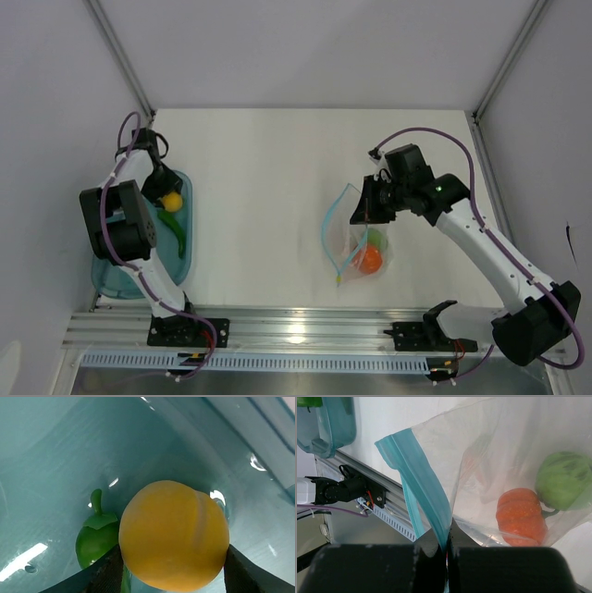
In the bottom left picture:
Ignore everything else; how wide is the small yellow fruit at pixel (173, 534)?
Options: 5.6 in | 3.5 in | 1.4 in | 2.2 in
2.2 in
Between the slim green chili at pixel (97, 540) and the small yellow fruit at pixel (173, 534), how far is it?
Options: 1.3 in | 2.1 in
2.1 in
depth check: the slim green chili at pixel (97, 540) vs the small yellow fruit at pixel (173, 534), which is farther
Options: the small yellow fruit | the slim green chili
the slim green chili
